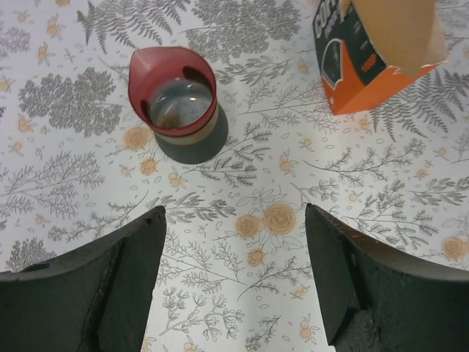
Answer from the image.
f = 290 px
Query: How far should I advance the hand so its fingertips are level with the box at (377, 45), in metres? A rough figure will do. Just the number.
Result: 0.16
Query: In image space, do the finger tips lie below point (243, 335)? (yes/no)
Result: no
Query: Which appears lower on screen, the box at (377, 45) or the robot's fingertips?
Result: the robot's fingertips
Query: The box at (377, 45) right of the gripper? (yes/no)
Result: yes
